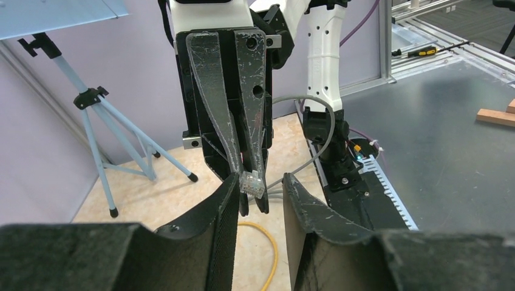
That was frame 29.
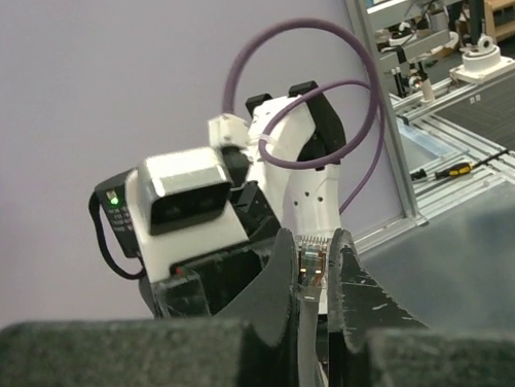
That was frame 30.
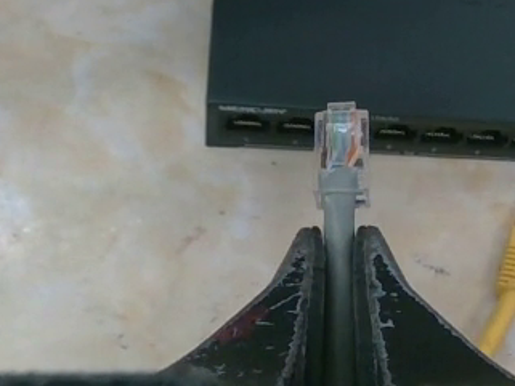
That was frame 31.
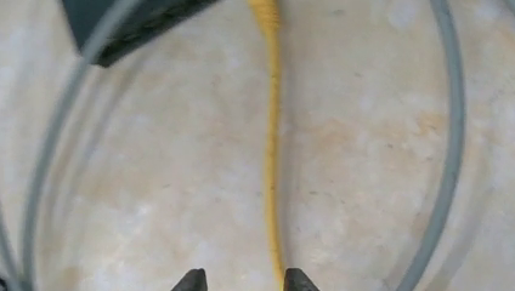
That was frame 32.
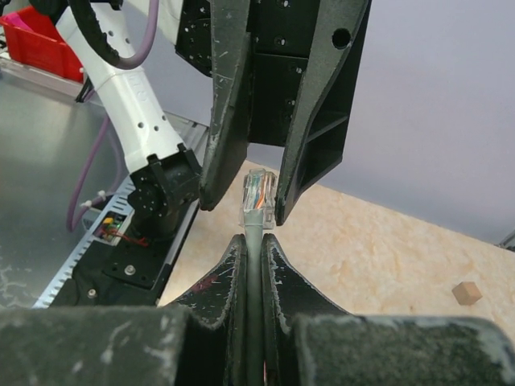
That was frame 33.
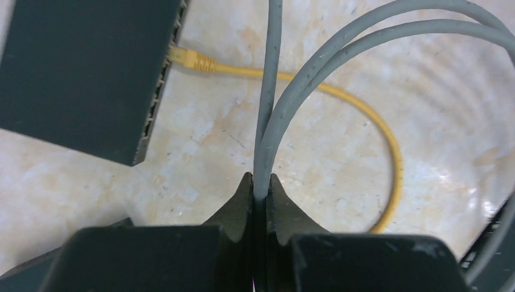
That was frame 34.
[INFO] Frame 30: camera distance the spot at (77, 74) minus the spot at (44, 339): 676 mm
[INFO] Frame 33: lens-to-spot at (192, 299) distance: 81 mm
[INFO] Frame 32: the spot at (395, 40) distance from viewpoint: 258 mm
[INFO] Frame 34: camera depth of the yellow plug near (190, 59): 189 mm
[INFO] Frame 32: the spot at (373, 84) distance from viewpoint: 258 mm
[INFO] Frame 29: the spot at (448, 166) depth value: 519 mm
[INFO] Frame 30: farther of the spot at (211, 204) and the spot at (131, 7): the spot at (131, 7)
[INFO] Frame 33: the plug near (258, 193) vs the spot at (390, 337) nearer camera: the spot at (390, 337)
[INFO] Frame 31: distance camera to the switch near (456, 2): 213 mm
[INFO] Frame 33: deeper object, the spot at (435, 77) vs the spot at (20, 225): the spot at (435, 77)
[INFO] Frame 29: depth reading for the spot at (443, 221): 441 mm
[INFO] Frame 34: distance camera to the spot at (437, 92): 227 mm
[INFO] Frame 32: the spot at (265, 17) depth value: 262 mm
